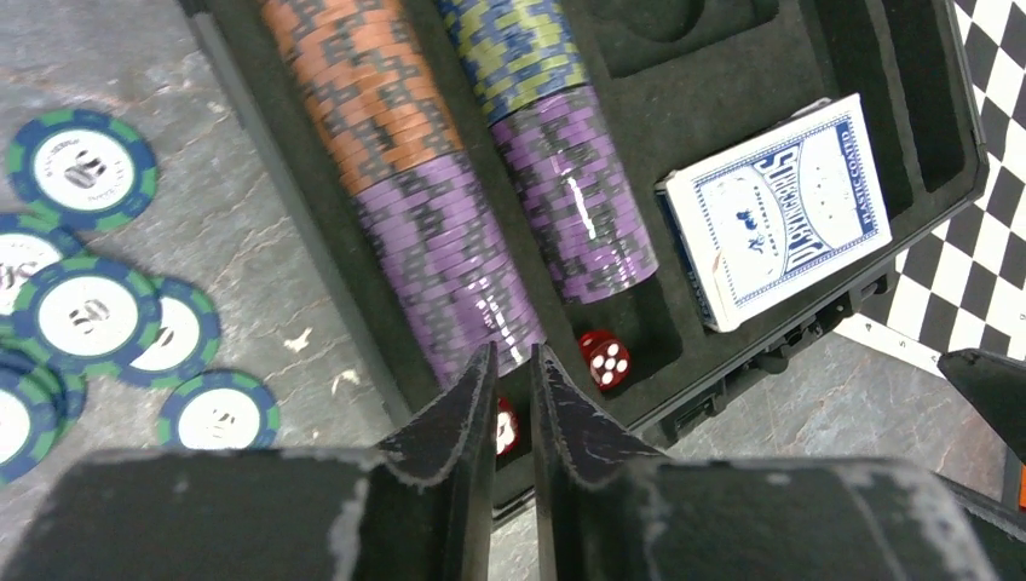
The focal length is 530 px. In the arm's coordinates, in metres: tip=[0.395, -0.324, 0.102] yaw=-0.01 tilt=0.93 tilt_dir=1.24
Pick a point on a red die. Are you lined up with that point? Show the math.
Red die: pixel (604, 350)
Going straight down, the gripper lands at: (440, 331)
Error right in the image ≈ 0.050 m
Error up in the image ≈ -0.005 m
Image right, in the arm's axes = (cos(yaw), sin(yaw)) = (cos(-0.01), sin(-0.01)) = (1.000, -0.010)
Image up, in the arm's axes = (-sin(yaw), cos(yaw)) = (0.010, 1.000)
Move = error right × image right + error up × image up = 0.050 × (1.000, -0.010) + (-0.005) × (0.010, 1.000) = (0.050, -0.005) m
Target = tip + move = (0.395, -0.324) + (0.050, -0.005) = (0.445, -0.329) m
Length of the move = √(0.050² + (-0.005)²) = 0.050 m
Lined up (within 0.02 m)? 0.050 ≥ 0.02, so no
